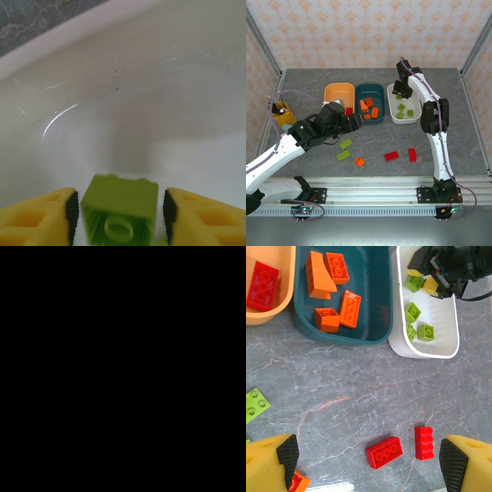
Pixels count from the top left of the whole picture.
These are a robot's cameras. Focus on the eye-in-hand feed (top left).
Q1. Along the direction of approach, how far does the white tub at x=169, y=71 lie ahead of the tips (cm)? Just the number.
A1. 3.6

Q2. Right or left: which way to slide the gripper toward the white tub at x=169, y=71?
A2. right

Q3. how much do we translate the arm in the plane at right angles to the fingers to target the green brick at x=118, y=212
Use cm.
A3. left 0.1, down 0.3

